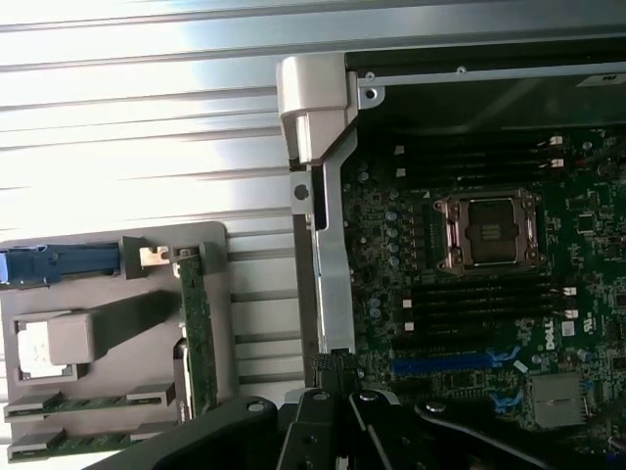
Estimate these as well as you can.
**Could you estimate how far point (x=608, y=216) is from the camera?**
14.0 inches

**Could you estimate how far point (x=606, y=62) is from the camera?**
9.1 inches

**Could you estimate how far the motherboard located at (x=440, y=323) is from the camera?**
13.8 inches

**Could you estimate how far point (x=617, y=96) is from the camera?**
11.2 inches

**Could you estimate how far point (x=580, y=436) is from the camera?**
13.9 inches

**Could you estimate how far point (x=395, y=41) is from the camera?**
14.5 inches

